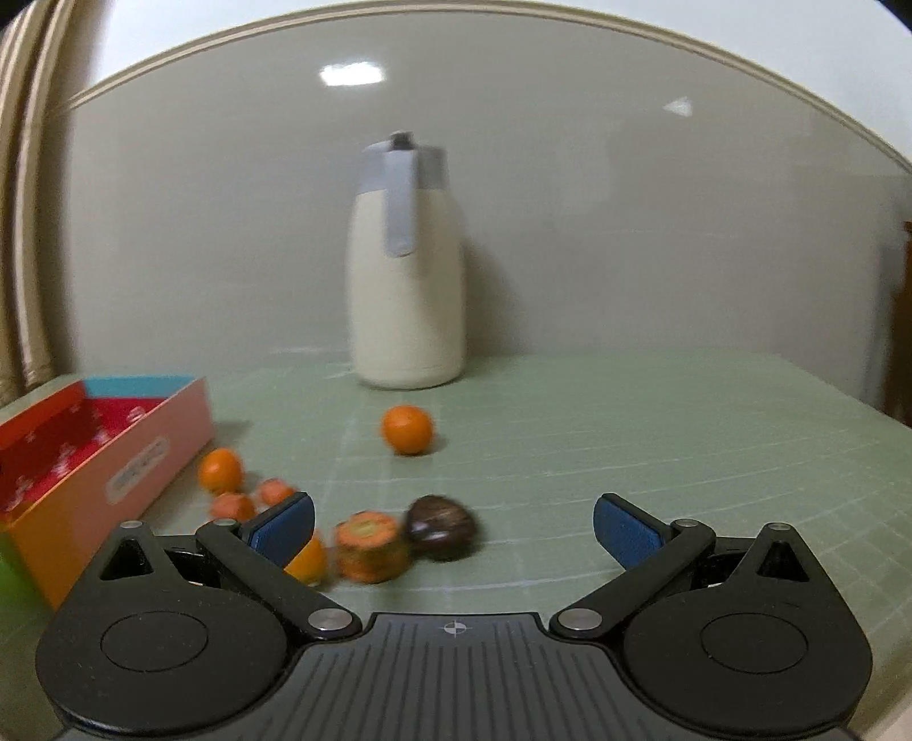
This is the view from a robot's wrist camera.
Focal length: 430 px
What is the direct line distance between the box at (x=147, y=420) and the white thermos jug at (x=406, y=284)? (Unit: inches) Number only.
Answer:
10.6
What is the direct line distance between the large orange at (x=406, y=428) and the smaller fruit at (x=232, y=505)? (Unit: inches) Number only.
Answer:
5.3
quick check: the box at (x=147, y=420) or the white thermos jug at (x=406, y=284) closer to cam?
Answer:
box
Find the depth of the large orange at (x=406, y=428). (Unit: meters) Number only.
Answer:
0.302
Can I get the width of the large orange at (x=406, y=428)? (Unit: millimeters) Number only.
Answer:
38
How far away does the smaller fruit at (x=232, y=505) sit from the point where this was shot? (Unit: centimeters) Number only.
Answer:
20.9
